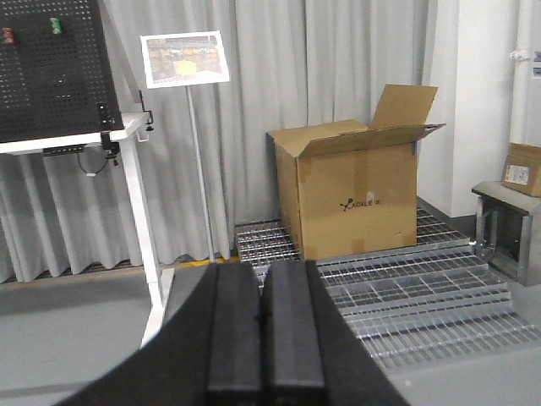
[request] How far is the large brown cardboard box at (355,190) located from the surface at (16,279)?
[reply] roughly 5.9 feet
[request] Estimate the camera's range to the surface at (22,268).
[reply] Looks like 7.0 feet.
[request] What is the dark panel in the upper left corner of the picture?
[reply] It is a black pegboard full of small holes.
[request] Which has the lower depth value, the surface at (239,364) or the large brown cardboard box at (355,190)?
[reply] It's the surface at (239,364).
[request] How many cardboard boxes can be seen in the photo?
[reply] There are two cardboard boxes.
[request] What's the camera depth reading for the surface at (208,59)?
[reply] 5.1 feet, roughly.
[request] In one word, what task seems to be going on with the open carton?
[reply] Packing
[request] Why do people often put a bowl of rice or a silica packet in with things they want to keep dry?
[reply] Because it absorbs moisture from the air around them.
